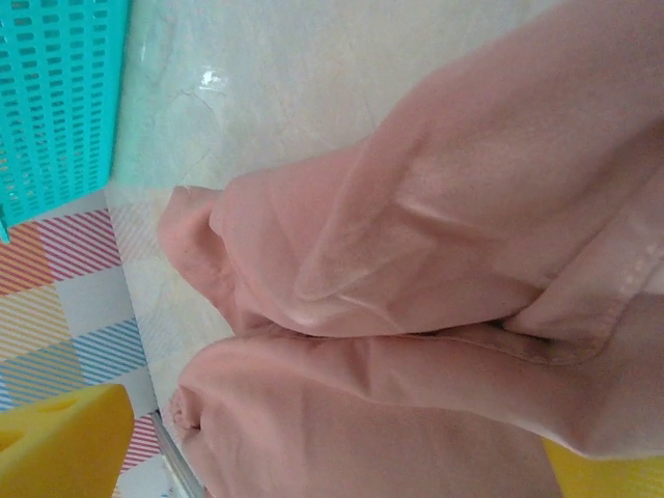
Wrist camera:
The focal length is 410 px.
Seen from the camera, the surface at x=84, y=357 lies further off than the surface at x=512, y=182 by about 53 cm.
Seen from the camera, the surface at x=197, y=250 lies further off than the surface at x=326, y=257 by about 8 cm.
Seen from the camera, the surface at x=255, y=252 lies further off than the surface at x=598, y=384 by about 5 cm.
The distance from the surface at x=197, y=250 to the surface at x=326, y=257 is 10 cm.
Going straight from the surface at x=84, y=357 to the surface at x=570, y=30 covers 69 cm.
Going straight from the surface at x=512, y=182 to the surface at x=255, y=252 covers 8 cm.
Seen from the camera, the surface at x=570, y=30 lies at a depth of 6 cm.
